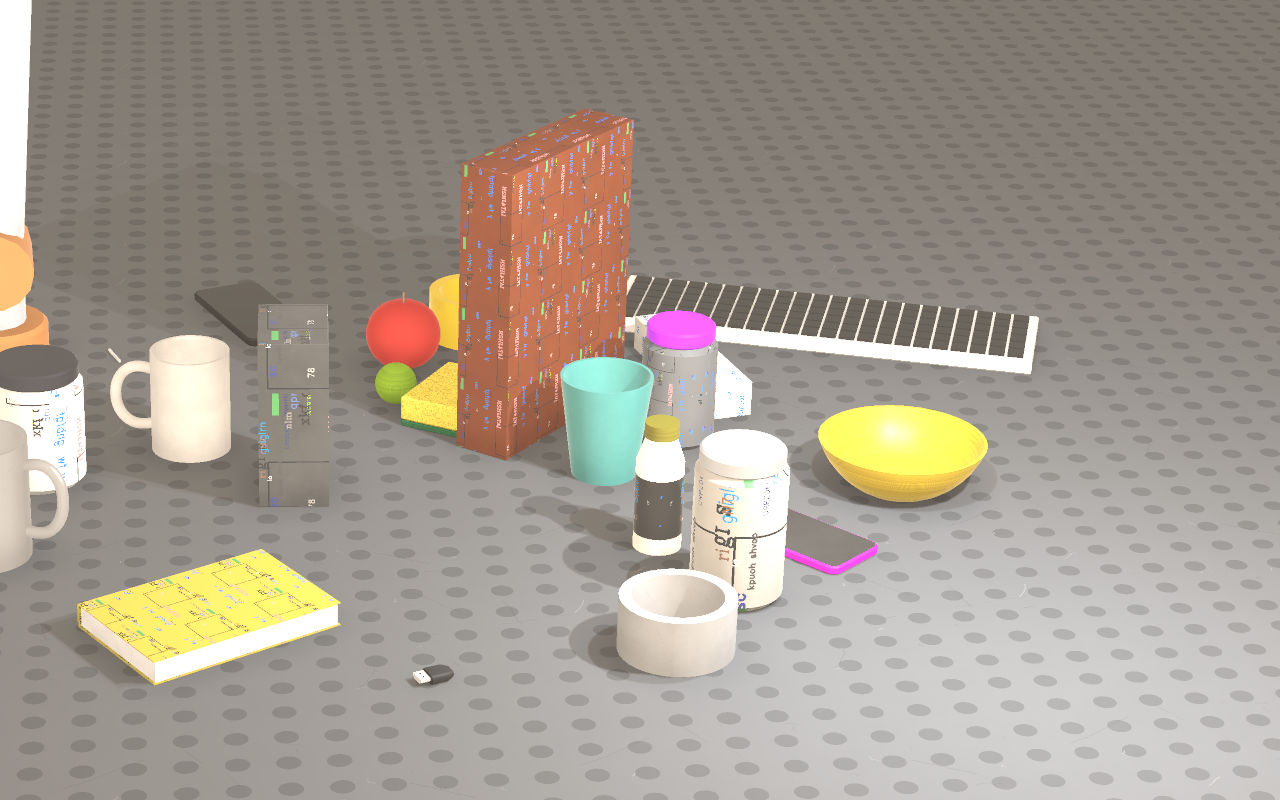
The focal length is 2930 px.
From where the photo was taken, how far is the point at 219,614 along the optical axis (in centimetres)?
235.7

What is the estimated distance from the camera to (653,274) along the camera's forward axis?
3.15m

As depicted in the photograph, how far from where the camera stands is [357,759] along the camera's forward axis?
2.20m

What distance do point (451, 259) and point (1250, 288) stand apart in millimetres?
870

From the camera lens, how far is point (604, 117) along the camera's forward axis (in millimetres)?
2750

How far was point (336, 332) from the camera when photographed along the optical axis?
9.734ft

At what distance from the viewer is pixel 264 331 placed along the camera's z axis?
2.55 meters

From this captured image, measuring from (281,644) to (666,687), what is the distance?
31.4cm

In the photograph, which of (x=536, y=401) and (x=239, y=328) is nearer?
(x=536, y=401)

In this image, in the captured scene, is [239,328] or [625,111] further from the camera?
[625,111]

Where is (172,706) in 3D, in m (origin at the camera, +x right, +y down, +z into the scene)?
(-0.361, 0.237, 2.260)

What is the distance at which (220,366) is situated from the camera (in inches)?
104.24

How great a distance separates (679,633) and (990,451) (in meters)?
0.55

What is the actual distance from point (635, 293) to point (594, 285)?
0.29 metres

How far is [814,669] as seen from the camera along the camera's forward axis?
2.35 meters

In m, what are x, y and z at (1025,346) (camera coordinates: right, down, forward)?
(0.391, -0.054, 2.969)

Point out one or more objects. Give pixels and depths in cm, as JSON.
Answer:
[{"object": "book", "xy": [208, 616], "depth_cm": 235.3}, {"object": "plug", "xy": [434, 674], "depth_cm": 230.5}]

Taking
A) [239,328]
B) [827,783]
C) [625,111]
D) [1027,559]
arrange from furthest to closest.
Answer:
[625,111]
[239,328]
[1027,559]
[827,783]
